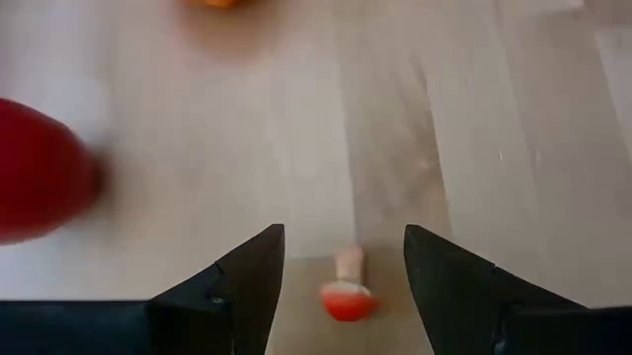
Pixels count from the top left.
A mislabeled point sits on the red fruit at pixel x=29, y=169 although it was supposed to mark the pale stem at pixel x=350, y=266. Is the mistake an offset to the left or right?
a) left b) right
a

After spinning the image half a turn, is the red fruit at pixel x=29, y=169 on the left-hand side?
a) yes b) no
b

